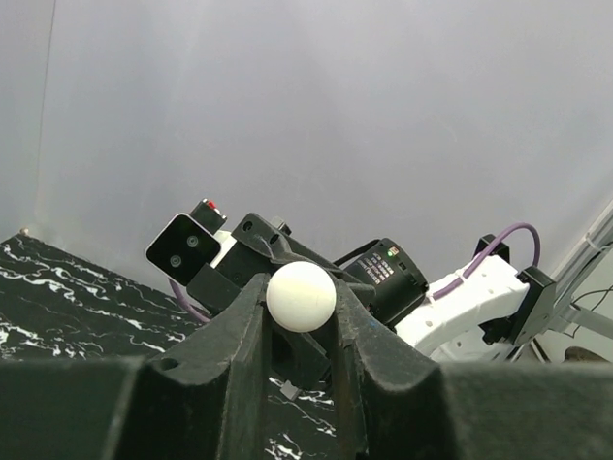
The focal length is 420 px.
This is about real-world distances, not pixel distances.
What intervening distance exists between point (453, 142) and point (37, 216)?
831 mm

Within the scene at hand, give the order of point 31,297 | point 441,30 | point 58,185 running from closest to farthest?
point 441,30 → point 31,297 → point 58,185

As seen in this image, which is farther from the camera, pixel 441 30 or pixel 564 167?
pixel 564 167

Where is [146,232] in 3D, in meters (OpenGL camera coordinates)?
(-0.323, -0.005, -0.849)

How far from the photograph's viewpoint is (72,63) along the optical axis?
73.7 cm

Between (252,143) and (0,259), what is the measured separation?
1.645 ft

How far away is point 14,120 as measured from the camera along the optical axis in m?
0.71

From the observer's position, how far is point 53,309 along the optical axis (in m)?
0.70

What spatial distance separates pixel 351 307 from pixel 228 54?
670mm

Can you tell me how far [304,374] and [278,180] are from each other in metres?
0.57

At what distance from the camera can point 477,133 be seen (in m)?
0.70

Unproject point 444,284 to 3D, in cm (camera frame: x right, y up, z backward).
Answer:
(14.4, -5.7, -43.5)

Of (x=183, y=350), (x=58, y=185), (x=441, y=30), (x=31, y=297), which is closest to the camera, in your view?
(x=183, y=350)

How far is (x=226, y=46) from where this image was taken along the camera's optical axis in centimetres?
68.5

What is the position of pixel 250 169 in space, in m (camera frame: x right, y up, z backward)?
(-0.101, 0.110, -0.767)

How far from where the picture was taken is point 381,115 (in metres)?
0.70

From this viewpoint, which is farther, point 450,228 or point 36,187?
point 36,187

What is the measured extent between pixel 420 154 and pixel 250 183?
12.13 inches

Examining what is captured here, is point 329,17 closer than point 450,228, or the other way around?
point 329,17

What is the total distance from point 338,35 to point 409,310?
1.602ft

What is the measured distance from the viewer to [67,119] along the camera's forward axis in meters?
0.78

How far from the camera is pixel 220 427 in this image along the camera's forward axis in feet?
0.20

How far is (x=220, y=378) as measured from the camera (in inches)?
2.51
